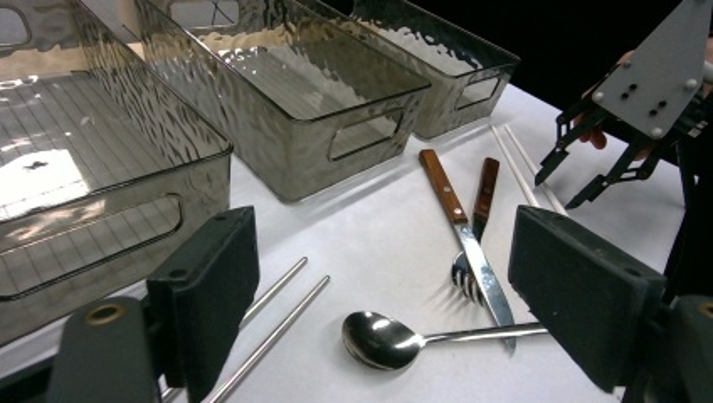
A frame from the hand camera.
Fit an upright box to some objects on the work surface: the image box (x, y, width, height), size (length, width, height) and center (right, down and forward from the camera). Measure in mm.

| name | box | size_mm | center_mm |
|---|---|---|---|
| metal spoon | [341, 311, 206, 60] | [118, 28, 17] | [49, 88, 213] |

